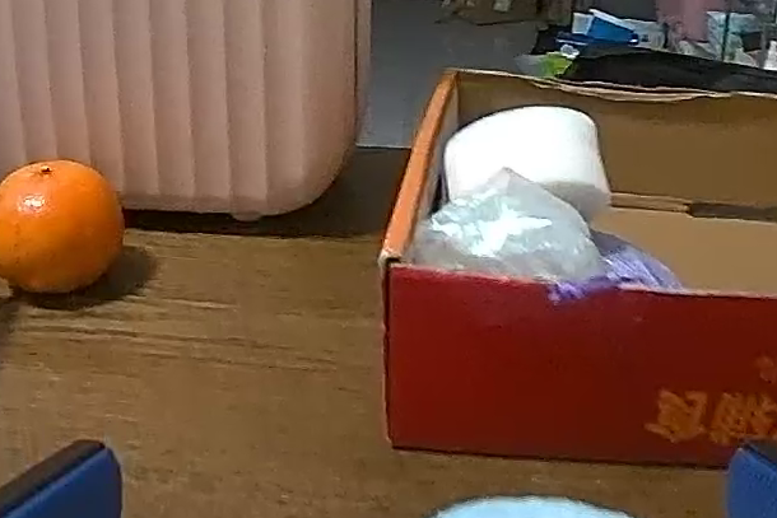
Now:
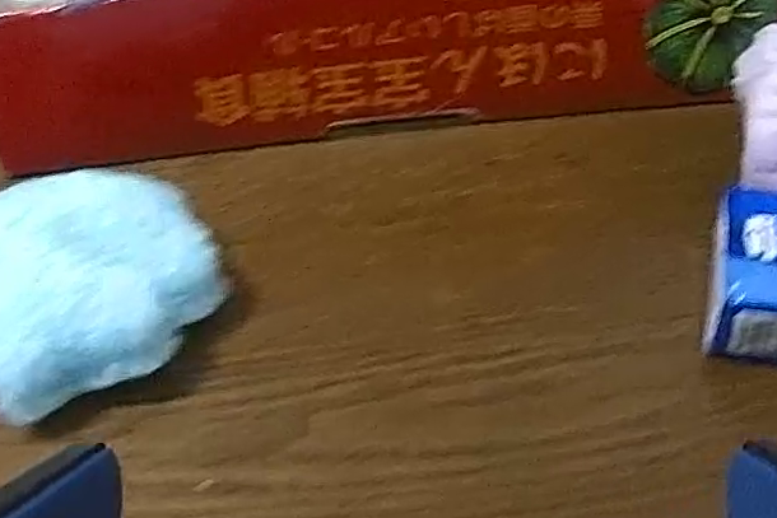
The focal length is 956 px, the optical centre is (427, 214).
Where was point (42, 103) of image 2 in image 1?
[475, 381]
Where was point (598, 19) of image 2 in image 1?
out of view
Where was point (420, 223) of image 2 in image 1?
out of view
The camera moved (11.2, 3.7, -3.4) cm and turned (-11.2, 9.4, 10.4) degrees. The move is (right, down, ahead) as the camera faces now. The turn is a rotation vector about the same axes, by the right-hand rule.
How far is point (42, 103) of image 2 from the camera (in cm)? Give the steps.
Same point in image 1: (475, 381)
Lens distortion: too large to triangulate
Depth by eye ≈ 33.5 cm
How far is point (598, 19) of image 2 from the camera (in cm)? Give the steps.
Same point in image 1: out of view, so can't triangulate
Depth by eye ≈ 34.5 cm
